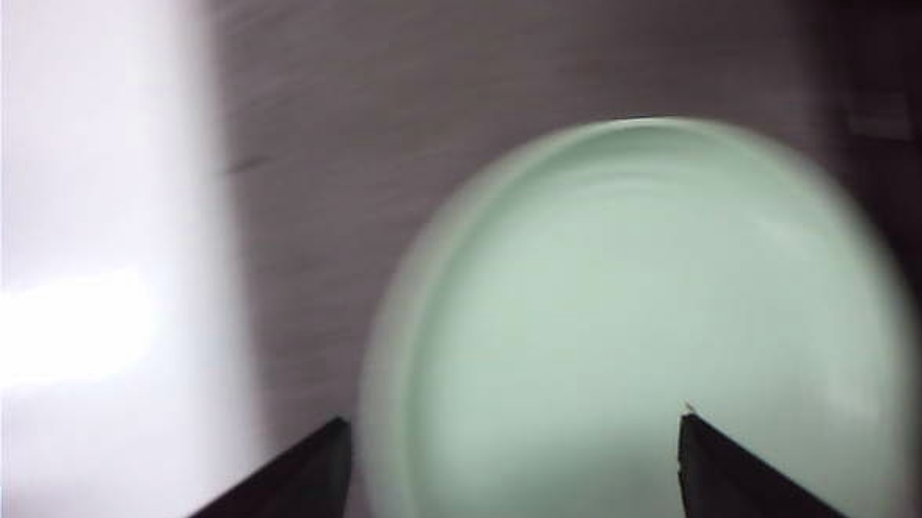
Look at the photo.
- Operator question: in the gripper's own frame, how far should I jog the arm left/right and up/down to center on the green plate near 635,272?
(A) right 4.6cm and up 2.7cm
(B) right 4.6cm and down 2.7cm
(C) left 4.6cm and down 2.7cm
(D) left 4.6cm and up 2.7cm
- (B) right 4.6cm and down 2.7cm
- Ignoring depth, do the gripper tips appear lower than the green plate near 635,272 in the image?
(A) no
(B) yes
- (B) yes
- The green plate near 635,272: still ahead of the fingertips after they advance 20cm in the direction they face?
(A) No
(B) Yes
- (A) No
